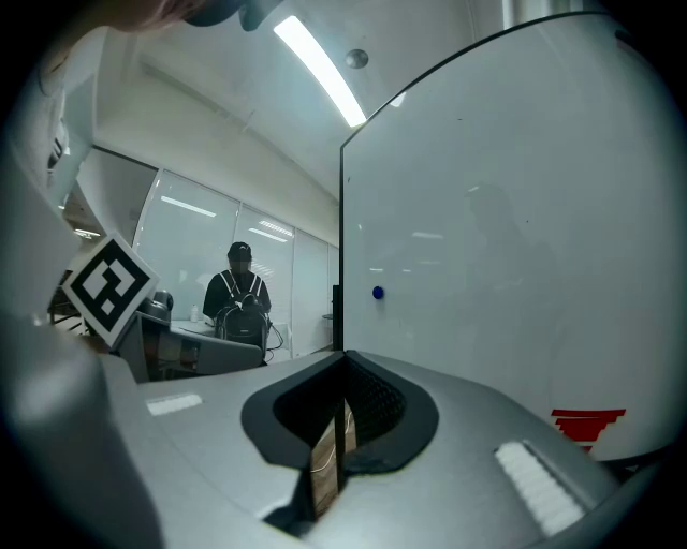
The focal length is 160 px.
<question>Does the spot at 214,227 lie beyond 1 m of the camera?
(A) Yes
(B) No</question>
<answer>(A) Yes</answer>
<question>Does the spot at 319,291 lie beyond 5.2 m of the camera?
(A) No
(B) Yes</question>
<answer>(A) No</answer>
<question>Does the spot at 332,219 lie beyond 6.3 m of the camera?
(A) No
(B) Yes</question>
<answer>(A) No</answer>
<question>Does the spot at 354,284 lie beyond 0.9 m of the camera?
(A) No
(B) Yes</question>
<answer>(A) No</answer>
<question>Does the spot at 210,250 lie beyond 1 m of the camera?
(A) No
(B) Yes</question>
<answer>(B) Yes</answer>
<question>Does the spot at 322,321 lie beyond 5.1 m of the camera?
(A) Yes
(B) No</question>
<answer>(B) No</answer>
